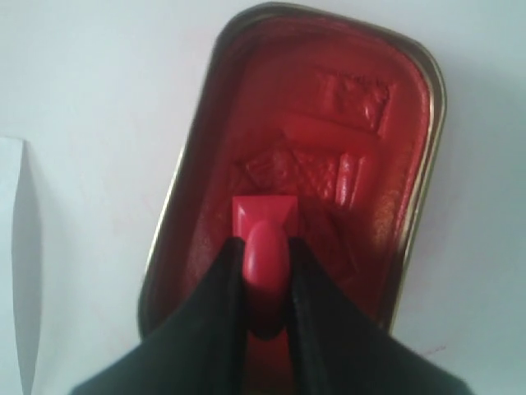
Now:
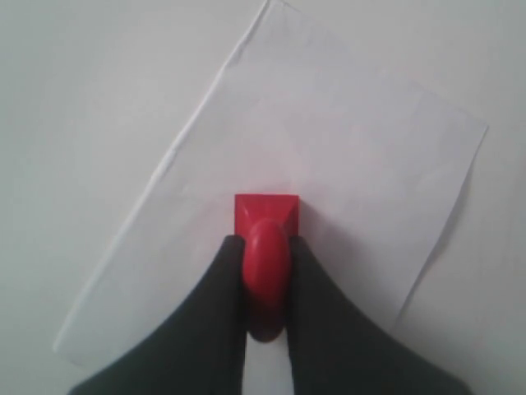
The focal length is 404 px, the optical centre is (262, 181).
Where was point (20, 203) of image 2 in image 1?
out of view
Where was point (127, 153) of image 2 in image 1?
out of view
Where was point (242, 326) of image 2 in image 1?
on the gripper
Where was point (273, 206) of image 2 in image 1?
moved
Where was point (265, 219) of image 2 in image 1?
moved
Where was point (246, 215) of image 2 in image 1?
moved
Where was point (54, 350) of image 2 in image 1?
out of view
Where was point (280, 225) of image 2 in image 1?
moved
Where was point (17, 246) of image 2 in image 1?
out of view
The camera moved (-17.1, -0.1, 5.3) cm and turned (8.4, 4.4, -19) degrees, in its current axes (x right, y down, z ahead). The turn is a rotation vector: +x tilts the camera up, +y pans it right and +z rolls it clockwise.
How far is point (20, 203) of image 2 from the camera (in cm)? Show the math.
Match in image 1: out of view, so can't triangulate
Depth by eye ≈ 14.7 cm
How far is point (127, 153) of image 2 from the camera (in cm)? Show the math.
Match in image 1: out of view, so can't triangulate
Depth by eye ≈ 14.8 cm
